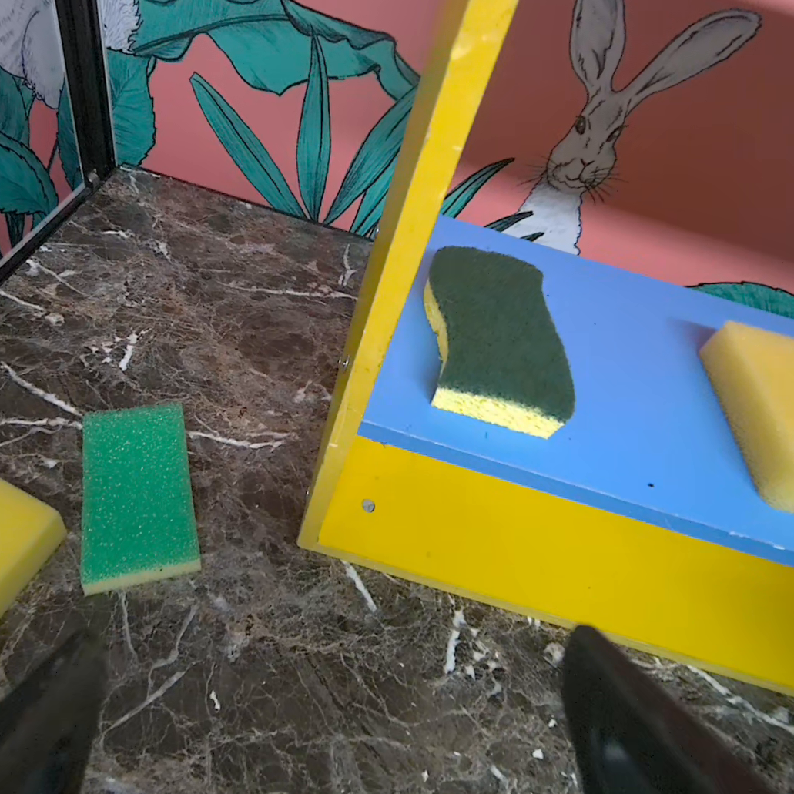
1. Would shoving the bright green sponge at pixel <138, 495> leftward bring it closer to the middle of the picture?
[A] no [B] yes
[A]
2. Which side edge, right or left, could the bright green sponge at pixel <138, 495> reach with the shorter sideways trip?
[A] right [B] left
[B]
